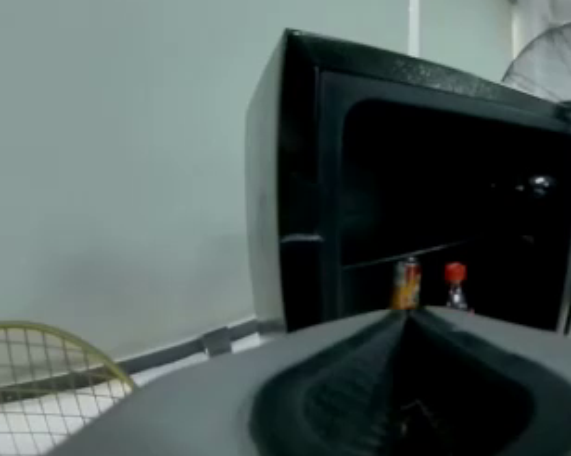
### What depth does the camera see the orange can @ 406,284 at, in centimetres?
47.4cm

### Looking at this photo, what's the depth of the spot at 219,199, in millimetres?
767mm

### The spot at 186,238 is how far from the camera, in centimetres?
75.1cm

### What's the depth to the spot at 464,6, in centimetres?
102.4cm

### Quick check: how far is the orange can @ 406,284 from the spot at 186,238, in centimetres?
54.2cm

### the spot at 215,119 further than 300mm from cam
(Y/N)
Y

